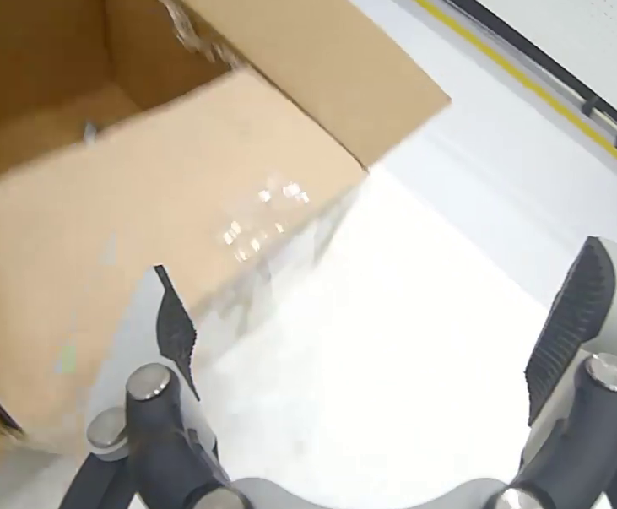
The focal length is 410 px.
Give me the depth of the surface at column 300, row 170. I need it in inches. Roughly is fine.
11 inches
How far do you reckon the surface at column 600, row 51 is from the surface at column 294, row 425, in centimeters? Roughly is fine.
225 centimeters
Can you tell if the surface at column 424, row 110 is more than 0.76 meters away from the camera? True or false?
false
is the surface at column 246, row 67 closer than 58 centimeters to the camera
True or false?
true
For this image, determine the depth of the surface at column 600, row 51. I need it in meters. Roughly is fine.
1.68 meters
